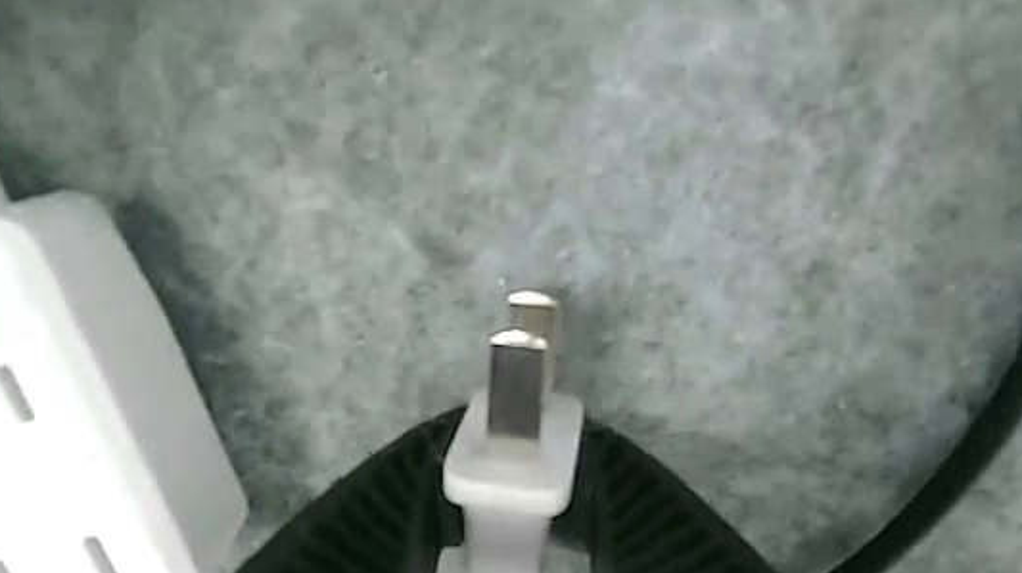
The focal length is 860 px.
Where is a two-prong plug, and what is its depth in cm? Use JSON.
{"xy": [518, 397], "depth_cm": 10.5}
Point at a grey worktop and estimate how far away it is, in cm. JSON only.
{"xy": [806, 71], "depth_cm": 10.1}
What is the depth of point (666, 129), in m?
0.103
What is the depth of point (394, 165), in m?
0.104
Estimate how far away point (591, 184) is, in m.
0.106
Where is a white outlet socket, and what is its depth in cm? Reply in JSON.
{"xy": [62, 416], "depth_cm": 9.3}
